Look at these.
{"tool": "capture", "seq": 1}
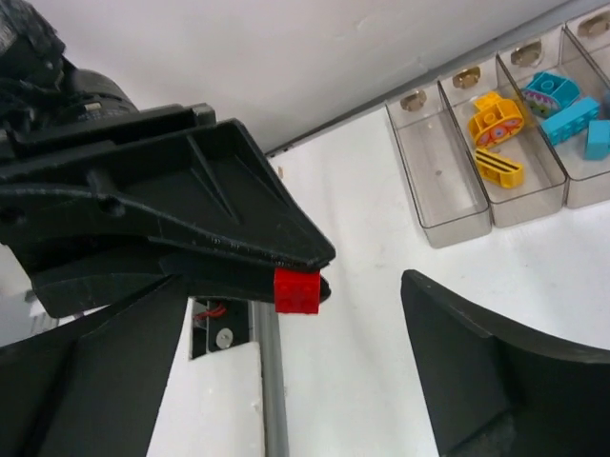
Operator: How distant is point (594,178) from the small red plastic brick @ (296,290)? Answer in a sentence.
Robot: Measured point to point, the small red plastic brick @ (296,290) and point (594,178) are 38.6 centimeters apart.
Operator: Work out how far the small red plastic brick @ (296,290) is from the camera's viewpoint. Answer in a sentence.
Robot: The small red plastic brick @ (296,290) has a depth from the camera of 13.3 centimeters.
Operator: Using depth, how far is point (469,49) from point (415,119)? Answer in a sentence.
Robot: In the real scene, point (469,49) and point (415,119) are separated by 21.6 centimeters, point to point.
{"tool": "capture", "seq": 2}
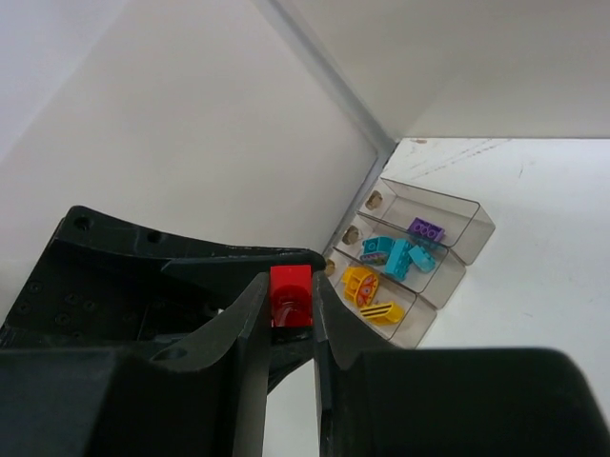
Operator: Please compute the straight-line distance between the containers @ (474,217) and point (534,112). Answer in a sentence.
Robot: The distance of the containers @ (474,217) from point (534,112) is about 17.9 centimeters.
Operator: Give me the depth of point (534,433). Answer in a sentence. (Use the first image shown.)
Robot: From where the picture was taken, point (534,433) is about 6.5 centimeters away.
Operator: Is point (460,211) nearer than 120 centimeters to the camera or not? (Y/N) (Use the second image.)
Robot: Y
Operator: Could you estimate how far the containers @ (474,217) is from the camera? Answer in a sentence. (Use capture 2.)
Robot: The camera is separated from the containers @ (474,217) by 52.4 centimeters.
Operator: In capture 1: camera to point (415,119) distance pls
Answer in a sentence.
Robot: Point (415,119) sits 58.6 centimeters from the camera.
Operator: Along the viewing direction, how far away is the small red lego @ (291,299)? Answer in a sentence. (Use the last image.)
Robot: The small red lego @ (291,299) is at a depth of 14.1 centimeters.
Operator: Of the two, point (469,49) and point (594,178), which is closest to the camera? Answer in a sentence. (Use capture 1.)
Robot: Between point (469,49) and point (594,178), the one that comes first in depth is point (594,178).
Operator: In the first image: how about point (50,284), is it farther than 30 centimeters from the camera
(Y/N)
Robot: N
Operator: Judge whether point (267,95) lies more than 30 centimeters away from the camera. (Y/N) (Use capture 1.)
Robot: Y
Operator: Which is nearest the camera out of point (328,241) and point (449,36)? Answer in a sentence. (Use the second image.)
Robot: Between point (328,241) and point (449,36), the lens is nearest to point (449,36).
